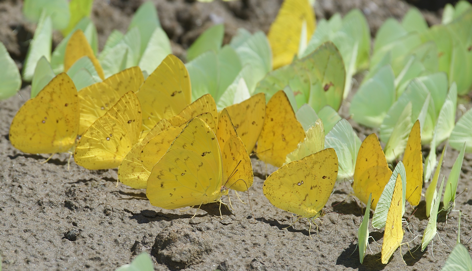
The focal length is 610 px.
narrower than 0.073 m, the yellow butterfly located at x=188, y=170?
[1] Yes
[2] No
[1] Yes
Give me the depth of the yellow butterfly located at x=188, y=170.
[1] 0.249 m
[2] 0.143 m
[1] 0.249 m
